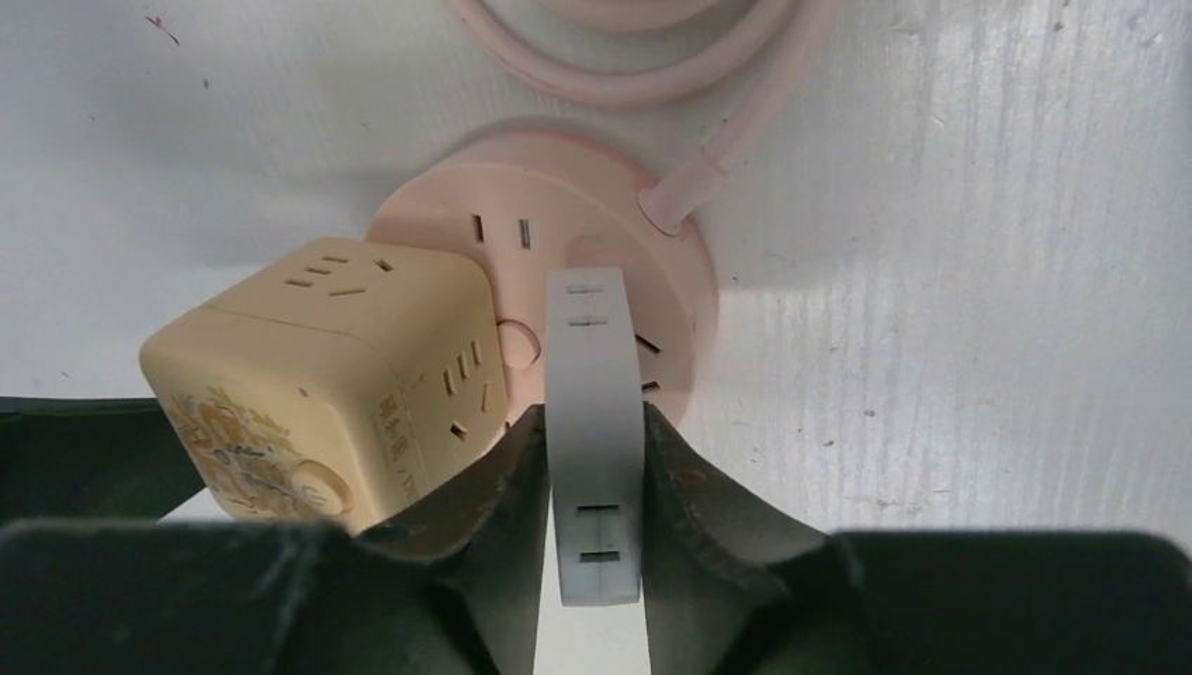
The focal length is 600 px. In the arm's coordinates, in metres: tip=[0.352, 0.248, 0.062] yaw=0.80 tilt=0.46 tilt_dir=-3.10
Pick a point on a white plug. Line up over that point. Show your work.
White plug: pixel (591, 338)
Where the gripper would land: (645, 324)
Gap right in the image ≈ 0.006 m (as if seen from straight overhead; perspective puts the point's pixel left of the landing spot)
Gap up in the image ≈ 0.034 m (as if seen from straight overhead; perspective puts the point's pixel below the landing spot)
Image right, in the arm's axes = (cos(yaw), sin(yaw)) = (cos(0.80), sin(0.80)) = (0.697, 0.717)
Image up, in the arm's axes = (-sin(yaw), cos(yaw)) = (-0.717, 0.697)
Move = gap right × image right + gap up × image up = 0.006 × (0.697, 0.717) + 0.034 × (-0.717, 0.697) = (-0.020, 0.028) m
New position = tip + move = (0.352, 0.248) + (-0.020, 0.028) = (0.332, 0.276) m
Length of the move = √((-0.020)² + 0.028²) = 0.034 m
Already lined up (within 0.02 m)? 0.034 ≥ 0.02, so no
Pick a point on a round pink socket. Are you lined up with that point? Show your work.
Round pink socket: pixel (562, 232)
Where the gripper would land: (645, 324)
Gap right in the image ≈ -0.011 m
Gap up in the image ≈ 0.042 m
Image right, in the arm's axes = (cos(yaw), sin(yaw)) = (cos(0.80), sin(0.80)) = (0.697, 0.717)
Image up, in the arm's axes = (-sin(yaw), cos(yaw)) = (-0.717, 0.697)
Move = gap right × image right + gap up × image up = -0.011 × (0.697, 0.717) + 0.042 × (-0.717, 0.697) = (-0.038, 0.021) m
New position = tip + move = (0.352, 0.248) + (-0.038, 0.021) = (0.314, 0.269) m
Length of the move = √((-0.038)² + 0.021²) = 0.043 m
Lined up (within 0.02 m)? 0.043 ≥ 0.02, so no
